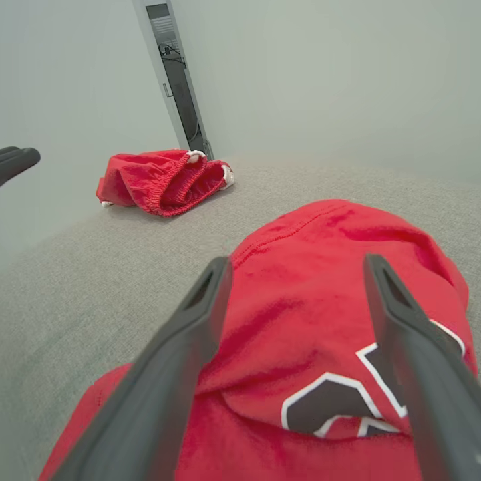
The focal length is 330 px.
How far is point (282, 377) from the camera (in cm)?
15.6
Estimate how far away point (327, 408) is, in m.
0.141
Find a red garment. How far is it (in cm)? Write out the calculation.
Location: (162, 181)
Opposite edges: (98, 189), (232, 178)
Apparent span = √((232 − 98)² + (189 − 178)²) = 134 px
True span ≈ 17.3 cm
Distance from the camera = focal length × true span / apparent span = 330 × 17.3 / 134 = 42.6 cm
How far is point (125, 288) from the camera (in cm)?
31.1
